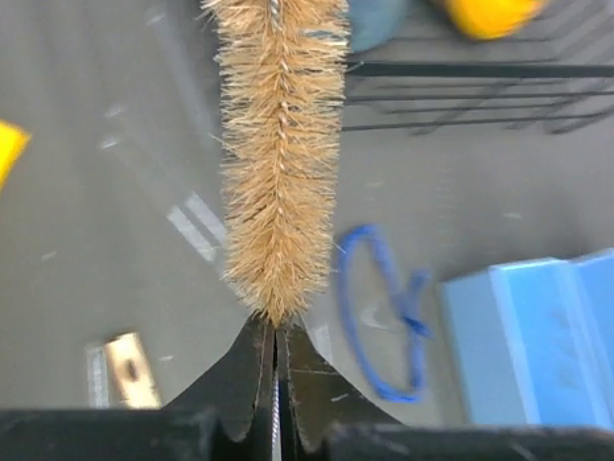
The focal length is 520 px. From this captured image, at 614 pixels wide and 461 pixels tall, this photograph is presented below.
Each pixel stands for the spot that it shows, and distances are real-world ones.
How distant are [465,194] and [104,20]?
1.187ft

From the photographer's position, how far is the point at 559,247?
0.555m

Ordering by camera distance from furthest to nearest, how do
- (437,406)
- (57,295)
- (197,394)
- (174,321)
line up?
(437,406)
(174,321)
(57,295)
(197,394)

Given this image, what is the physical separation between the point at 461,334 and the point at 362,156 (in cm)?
18.0

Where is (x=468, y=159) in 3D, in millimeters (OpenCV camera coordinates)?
(162, -71, 535)

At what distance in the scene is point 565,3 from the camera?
2.258 feet

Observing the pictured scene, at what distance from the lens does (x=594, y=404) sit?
41.7 centimetres

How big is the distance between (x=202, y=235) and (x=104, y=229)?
7.2 cm

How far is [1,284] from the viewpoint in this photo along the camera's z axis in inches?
12.69

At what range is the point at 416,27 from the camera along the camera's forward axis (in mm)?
552

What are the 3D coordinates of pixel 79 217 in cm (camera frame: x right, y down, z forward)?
(-16.1, -0.9, 35.6)

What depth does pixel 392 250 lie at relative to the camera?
18.24 inches

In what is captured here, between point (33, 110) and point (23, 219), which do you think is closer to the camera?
point (23, 219)

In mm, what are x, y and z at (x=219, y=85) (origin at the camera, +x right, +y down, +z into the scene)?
(-73, -120, 431)

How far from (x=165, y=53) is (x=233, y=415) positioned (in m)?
0.405

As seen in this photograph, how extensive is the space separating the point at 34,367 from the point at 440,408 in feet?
1.045

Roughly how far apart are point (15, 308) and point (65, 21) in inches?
8.87

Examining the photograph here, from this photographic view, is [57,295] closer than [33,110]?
Yes

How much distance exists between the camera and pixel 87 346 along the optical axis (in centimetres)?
33.4

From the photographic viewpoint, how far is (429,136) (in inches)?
20.59

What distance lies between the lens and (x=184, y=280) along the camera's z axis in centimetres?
37.5

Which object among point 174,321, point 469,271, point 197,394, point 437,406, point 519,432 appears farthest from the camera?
point 469,271

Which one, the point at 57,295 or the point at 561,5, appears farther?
the point at 561,5
